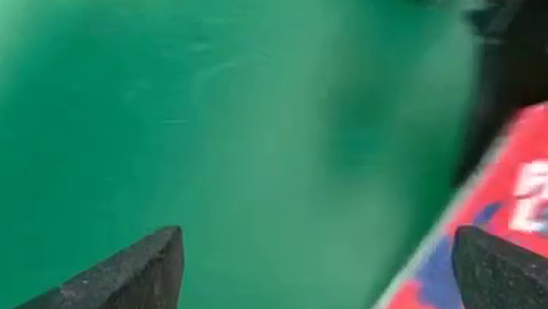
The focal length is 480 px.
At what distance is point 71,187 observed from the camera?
25.3 cm

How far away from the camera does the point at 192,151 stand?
0.261 meters

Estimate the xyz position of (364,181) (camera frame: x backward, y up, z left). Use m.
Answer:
(-0.254, -0.014, -0.048)

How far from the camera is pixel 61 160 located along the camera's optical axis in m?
0.259

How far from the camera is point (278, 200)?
0.820ft

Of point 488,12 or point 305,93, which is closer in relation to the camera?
point 488,12

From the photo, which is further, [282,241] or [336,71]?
[336,71]

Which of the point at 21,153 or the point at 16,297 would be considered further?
the point at 21,153

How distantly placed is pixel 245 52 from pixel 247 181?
8.1 cm

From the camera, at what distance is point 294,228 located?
24.4cm

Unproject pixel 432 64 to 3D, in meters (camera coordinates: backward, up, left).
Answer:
(-0.281, 0.053, -0.093)

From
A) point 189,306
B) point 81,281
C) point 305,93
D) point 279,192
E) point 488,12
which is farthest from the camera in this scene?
point 305,93

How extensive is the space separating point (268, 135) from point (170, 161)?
5.5 centimetres

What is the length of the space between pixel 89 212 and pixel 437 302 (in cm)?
17.4

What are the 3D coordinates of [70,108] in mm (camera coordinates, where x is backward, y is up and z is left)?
(-271, 26, 116)

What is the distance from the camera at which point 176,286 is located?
101mm

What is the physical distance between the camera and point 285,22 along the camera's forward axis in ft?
0.961

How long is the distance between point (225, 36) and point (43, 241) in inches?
6.00

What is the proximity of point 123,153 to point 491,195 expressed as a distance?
0.184 meters

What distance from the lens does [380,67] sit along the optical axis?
0.280 m

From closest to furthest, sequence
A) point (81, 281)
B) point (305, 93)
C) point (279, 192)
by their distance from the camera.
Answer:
point (81, 281)
point (279, 192)
point (305, 93)

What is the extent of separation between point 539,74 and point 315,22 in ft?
0.470

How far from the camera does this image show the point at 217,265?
9.34 inches
